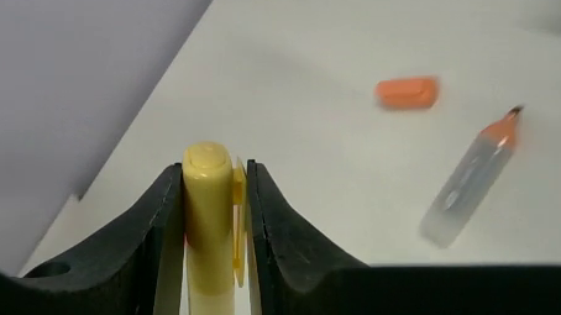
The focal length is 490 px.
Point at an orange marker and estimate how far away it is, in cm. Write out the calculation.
Pixel: (483, 162)
Endpoints: (431, 240), (520, 107)
Span in the image = √((520 - 431)² + (240 - 107)²) = 160 px
True span ≈ 10.5 cm
Depth = focal length · true span / span in the image = 490 · 10.5 / 160 = 32.2 cm
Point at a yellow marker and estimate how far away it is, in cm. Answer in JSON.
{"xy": [214, 187], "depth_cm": 12.9}
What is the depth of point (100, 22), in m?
0.650
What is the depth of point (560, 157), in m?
0.293
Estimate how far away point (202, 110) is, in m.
0.590
